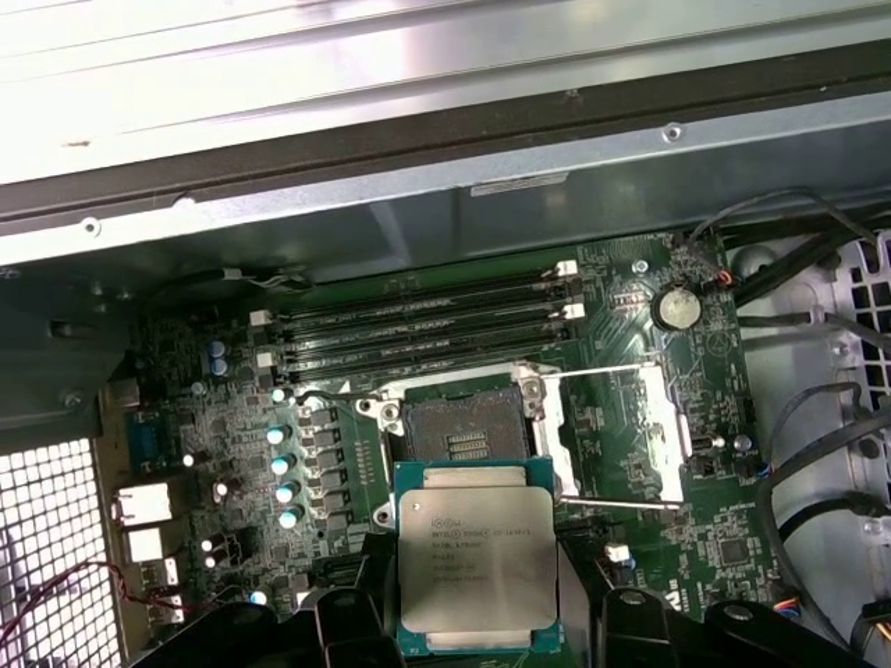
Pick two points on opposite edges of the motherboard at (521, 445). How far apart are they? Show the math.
Real span ≈ 28.0 cm
Edge pixels: (193, 486), (754, 416)
Apparent span = √((754 - 193)² + (486 - 416)²) = 565 px
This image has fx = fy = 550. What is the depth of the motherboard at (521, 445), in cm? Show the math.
Distance from the camera = focal length · real span / apparent span = 550 · 28.0 / 565 = 27.3 cm
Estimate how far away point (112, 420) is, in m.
0.253
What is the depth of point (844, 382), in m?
0.283
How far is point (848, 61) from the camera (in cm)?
12.6
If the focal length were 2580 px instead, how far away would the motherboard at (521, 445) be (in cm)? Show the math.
Distance from the camera = focal length · real span / apparent span = 2580 · 28.0 / 565 = 127.9 cm
